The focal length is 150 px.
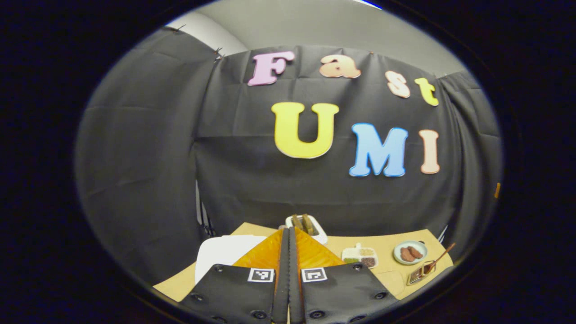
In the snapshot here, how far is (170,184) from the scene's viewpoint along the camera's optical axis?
23.71 inches

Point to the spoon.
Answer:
[438, 258]

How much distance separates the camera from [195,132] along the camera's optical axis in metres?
0.787

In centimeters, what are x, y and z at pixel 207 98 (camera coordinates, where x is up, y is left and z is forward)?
(51.3, 56.0, 79.0)

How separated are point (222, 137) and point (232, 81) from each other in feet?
1.506

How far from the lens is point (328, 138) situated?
71.1 cm

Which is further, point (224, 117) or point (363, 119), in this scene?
point (224, 117)

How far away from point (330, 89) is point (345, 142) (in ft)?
1.189

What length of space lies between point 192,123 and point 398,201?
140.9 cm

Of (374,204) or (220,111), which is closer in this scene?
(374,204)

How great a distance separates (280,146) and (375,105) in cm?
61.9

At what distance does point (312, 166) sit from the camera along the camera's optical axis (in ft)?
2.424

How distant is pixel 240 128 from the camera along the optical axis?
0.781 metres

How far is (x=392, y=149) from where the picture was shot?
2.118 feet

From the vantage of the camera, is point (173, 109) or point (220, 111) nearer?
point (173, 109)

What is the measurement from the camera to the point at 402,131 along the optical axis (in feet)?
2.031

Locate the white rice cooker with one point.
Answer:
(225, 254)

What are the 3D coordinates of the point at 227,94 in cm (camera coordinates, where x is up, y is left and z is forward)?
(51.3, 40.1, 78.0)

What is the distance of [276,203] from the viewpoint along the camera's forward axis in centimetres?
78.9
